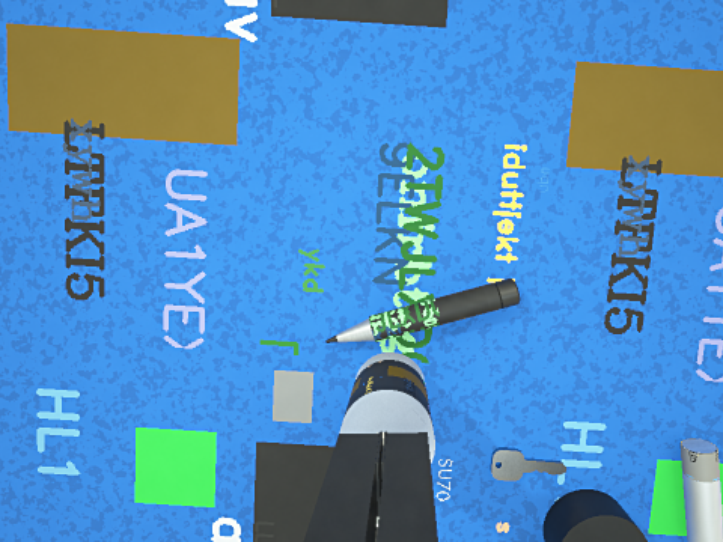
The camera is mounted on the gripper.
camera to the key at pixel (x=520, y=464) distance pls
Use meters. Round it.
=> Its depth is about 0.25 m.
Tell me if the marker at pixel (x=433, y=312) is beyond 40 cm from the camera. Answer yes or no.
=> no
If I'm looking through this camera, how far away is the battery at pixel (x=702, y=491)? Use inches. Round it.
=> Approximately 9 in.
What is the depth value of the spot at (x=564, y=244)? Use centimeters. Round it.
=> 24 cm.
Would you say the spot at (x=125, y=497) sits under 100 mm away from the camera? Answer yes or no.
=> no
